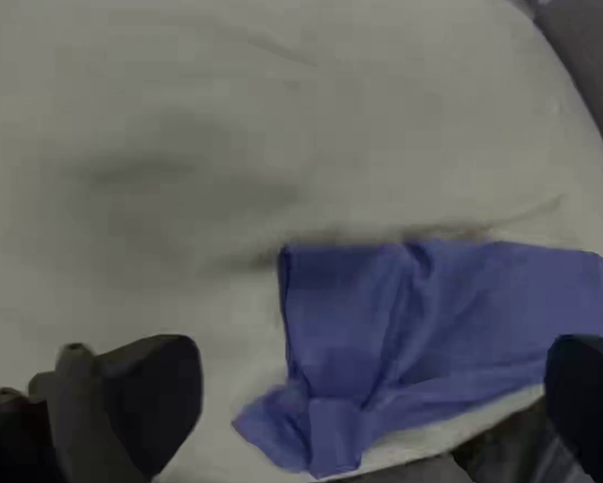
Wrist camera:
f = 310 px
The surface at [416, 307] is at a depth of 23.6 cm.
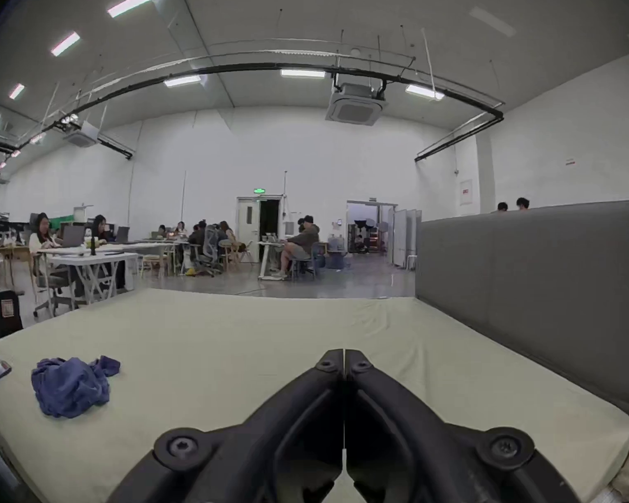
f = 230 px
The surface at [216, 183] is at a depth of 700.3 cm.
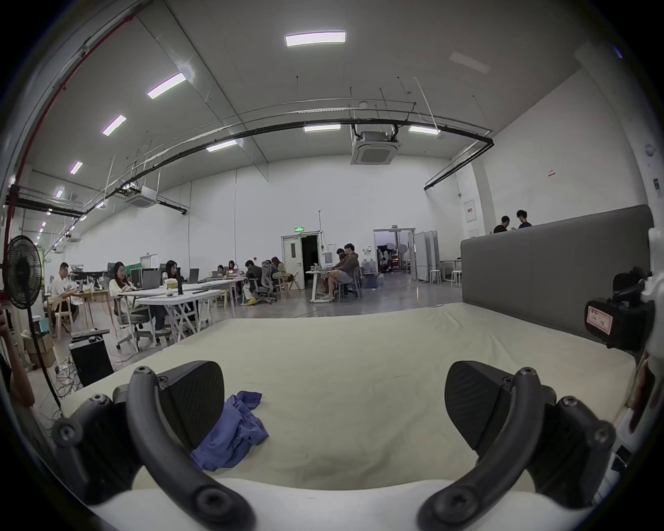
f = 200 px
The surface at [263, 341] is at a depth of 98.3 cm.
